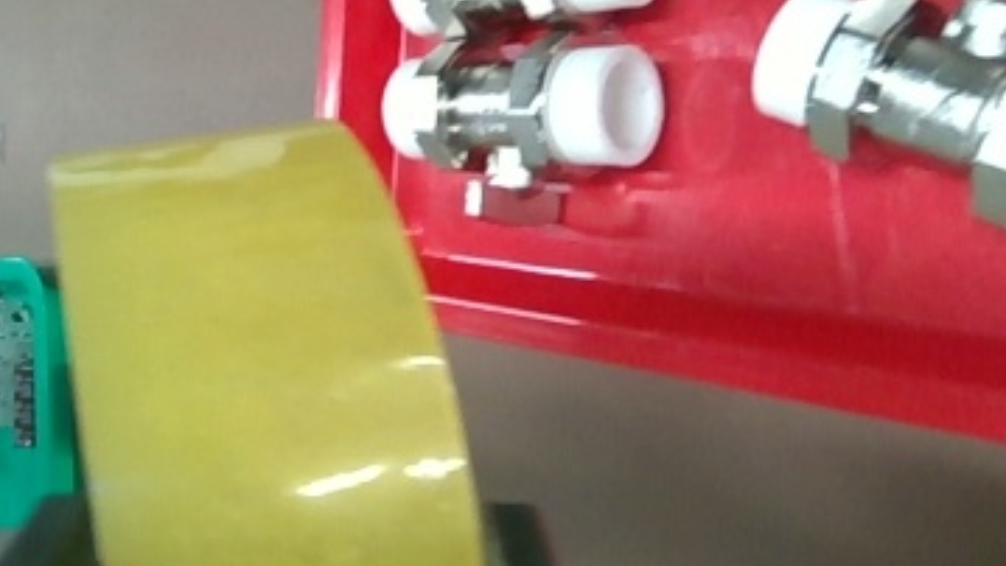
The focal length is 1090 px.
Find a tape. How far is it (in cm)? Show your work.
Location: (284, 505)
Edge pixels: (90, 500), (459, 434)
Span in the image = sqrt((459 - 90)**2 + (500 - 434)**2) = 375 px
True span ~ 4.7 cm
Depth = focal length * true span / span in the image = 1090 * 4.7 / 375 = 13.7 cm
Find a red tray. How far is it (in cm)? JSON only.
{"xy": [743, 261], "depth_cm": 35.8}
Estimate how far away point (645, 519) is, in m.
0.385
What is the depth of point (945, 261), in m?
0.312
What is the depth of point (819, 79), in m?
0.295
